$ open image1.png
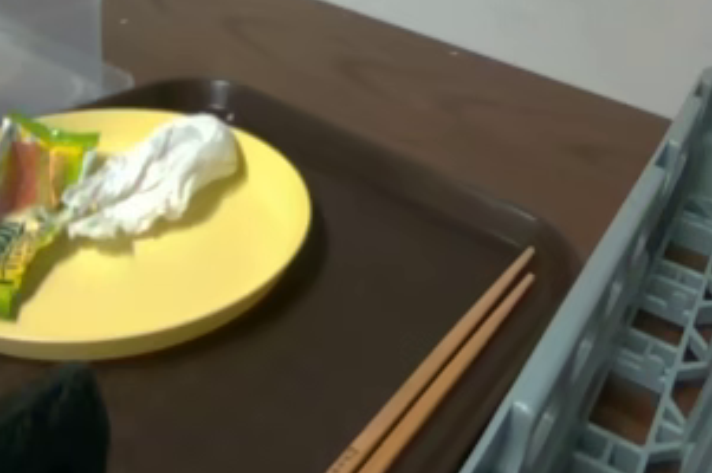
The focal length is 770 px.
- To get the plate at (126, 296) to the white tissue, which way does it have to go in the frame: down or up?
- up
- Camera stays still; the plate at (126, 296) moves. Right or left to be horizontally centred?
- right
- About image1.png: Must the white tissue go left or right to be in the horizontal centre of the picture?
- right
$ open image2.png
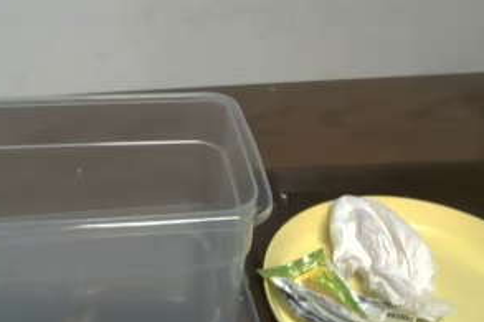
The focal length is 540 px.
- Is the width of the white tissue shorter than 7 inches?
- yes
